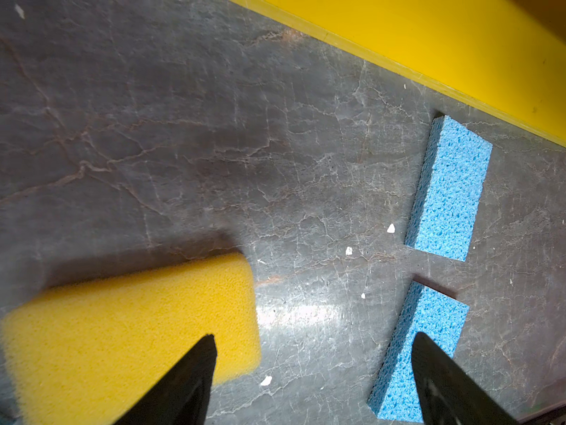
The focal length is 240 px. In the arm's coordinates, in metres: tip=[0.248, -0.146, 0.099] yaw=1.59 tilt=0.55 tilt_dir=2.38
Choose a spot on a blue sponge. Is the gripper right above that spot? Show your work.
Blue sponge: pixel (434, 317)
Spot straight below the gripper: (261, 274)
Offset right in the image ≈ 0.166 m
Offset up in the image ≈ -0.058 m
Image right, in the arm's axes = (cos(yaw), sin(yaw)) = (cos(1.59), sin(1.59)) = (-0.019, 1.000)
Image up, in the arm's axes = (-sin(yaw), cos(yaw)) = (-1.000, -0.019)
Move = offset right * image right + offset up * image up = 0.166 * (-0.019, 1.000) + (-0.058) * (-1.000, -0.019) = (0.055, 0.167) m
Goal = tip + move = (0.248, -0.146) + (0.055, 0.167) = (0.303, 0.021) m
Length of the move = sqrt(0.055^2 + 0.167^2) = 0.176 m
Lined up (within 0.02 m)? 0.176 >= 0.02, so no
